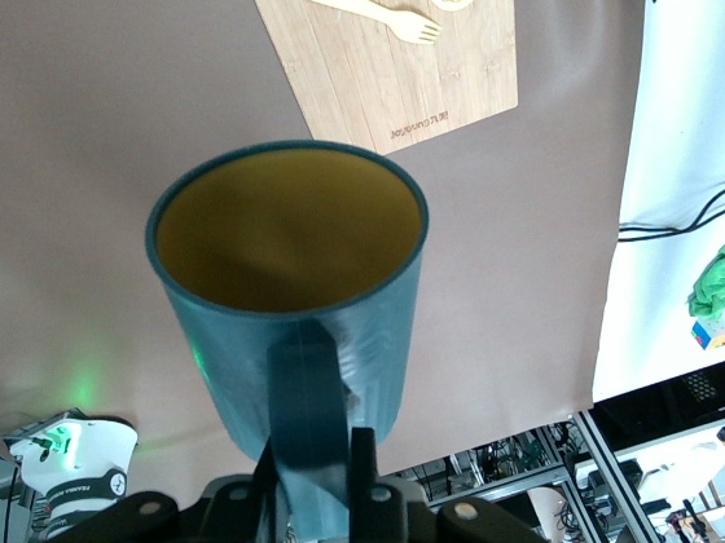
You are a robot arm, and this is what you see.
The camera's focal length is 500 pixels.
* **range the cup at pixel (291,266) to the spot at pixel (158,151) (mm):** 434
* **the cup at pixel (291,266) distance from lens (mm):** 192
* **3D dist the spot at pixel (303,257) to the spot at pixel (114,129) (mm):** 437
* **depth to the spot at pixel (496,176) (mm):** 681
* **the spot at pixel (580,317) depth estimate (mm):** 1001
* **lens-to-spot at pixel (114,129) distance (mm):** 526
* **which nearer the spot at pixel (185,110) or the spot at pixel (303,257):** spot at pixel (303,257)
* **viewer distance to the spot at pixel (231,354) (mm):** 131
